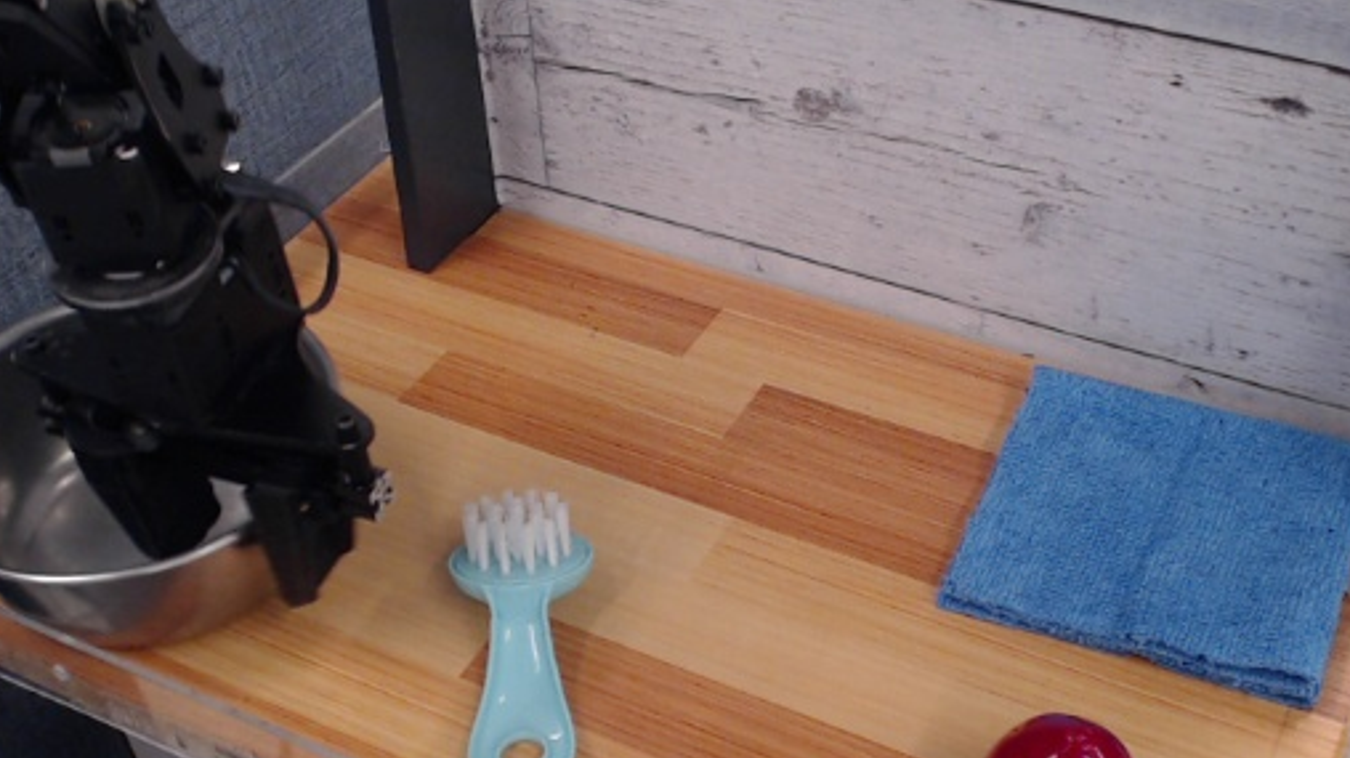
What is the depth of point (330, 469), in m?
0.412
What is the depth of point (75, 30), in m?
0.304
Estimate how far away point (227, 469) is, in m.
0.421
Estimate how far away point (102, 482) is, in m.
0.431
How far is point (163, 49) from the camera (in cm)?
33.7
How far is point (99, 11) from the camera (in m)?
0.313
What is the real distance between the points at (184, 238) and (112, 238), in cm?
1.7
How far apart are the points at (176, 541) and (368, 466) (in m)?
0.084
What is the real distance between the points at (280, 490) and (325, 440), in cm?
2.1
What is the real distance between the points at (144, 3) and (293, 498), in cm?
12.6
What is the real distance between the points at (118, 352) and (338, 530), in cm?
8.4
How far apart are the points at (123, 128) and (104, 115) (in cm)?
0.7
